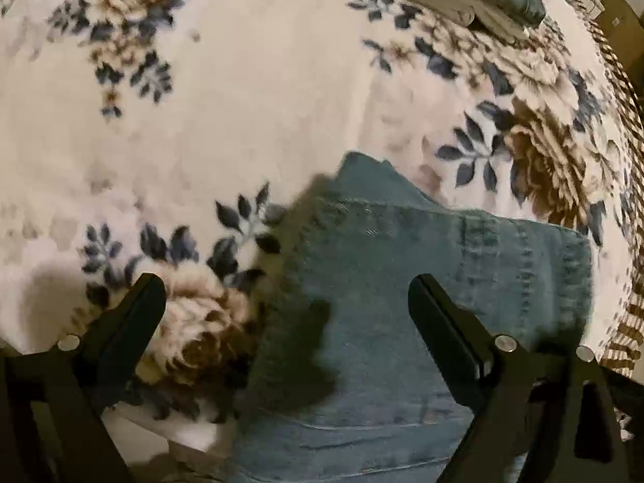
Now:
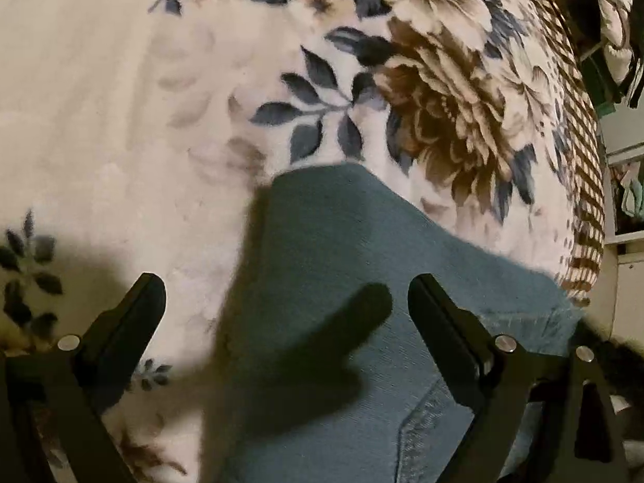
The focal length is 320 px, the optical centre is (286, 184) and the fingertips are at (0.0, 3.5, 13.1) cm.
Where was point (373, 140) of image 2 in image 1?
[502, 181]
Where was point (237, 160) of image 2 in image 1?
[424, 179]
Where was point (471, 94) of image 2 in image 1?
[562, 157]
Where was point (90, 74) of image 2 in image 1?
[325, 97]
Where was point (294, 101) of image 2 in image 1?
[460, 147]
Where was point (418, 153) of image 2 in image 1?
[528, 193]
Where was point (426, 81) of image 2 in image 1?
[535, 145]
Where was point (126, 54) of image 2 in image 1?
[356, 92]
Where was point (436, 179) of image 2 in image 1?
[539, 213]
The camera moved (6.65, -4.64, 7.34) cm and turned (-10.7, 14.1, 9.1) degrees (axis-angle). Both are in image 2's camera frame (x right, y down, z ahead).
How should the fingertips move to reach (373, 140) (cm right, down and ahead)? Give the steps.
Match in image 1: (502, 181)
Lens distortion: too large to triangulate
Depth ≈ 18.0 cm
Right of the camera ≈ 5.0 cm
Down from the camera ≈ -2.6 cm
From the fingertips = (right, down, depth) − fingertips = (5.0, -2.6, 18.0) − (0.0, 3.5, 13.1) = (5.0, -6.1, 4.9) cm
Between the fingers? no
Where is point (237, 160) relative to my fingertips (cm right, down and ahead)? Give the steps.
Match in image 1: (424, 179)
Lens distortion: too large to triangulate
Depth ≈ 15.8 cm
Right of the camera = (x − centre x) × depth ÷ focal length = (237 − 286) × 15.8 ÷ 320 = -2.4 cm
Down from the camera = (y − centre y) × depth ÷ focal length = (160 − 184) × 15.8 ÷ 320 = -1.2 cm
From the fingertips = (right, down, depth) − fingertips = (-2.4, -1.2, 15.8) − (0.0, 3.5, 13.1) = (-2.4, -4.7, 2.7) cm
Between the fingers? no
